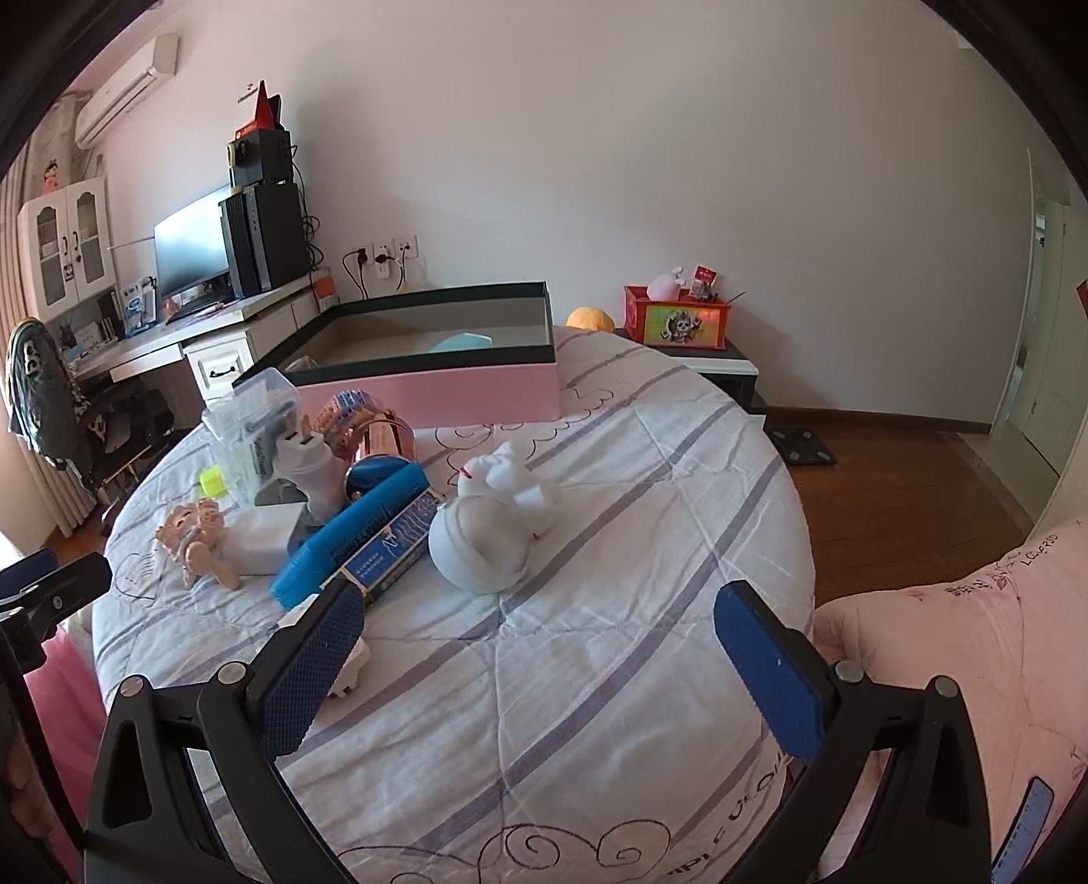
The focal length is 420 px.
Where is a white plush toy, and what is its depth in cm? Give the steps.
Pixel: (481, 532)
Opposite edges: (457, 585), (524, 466)
Size in pixels = sqrt((524 - 457)^2 + (585 - 466)^2) = 137 px
Actual size: about 6.3 cm
Depth = focal length * actual size / size in pixels = 420 * 6.3 / 137 = 19.3 cm
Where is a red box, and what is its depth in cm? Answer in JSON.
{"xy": [685, 320], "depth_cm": 123.8}
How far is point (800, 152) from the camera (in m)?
1.00
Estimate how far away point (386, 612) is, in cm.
17.8
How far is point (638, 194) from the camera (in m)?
1.19
